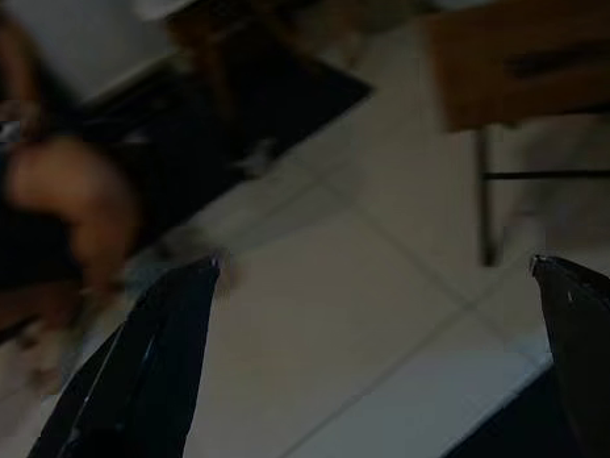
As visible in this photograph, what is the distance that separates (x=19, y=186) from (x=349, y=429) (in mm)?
745

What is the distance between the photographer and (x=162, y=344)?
0.271ft

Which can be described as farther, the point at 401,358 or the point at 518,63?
the point at 401,358

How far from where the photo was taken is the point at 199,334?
0.332ft

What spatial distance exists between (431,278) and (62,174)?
0.715 m

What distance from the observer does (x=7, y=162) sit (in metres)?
1.031

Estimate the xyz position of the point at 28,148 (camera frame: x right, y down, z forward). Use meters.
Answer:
(-0.501, -0.148, 0.998)

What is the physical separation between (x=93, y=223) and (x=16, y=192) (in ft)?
0.587

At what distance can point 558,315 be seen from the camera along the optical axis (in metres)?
0.100

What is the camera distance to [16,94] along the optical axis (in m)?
1.050

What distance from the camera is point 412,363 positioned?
0.963 m

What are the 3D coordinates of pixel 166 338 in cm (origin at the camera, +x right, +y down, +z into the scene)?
(-2.1, 1.7, 8.4)

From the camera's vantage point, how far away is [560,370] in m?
0.097

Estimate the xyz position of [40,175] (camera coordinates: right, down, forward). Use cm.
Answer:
(-47.4, -9.7, 98.9)

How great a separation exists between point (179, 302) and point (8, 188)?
1.110 meters

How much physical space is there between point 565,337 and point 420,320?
0.948 metres

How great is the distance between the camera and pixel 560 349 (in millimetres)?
98

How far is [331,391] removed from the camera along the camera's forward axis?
38.89 inches

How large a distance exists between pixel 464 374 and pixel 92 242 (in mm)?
730

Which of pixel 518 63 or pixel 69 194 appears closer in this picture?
pixel 518 63
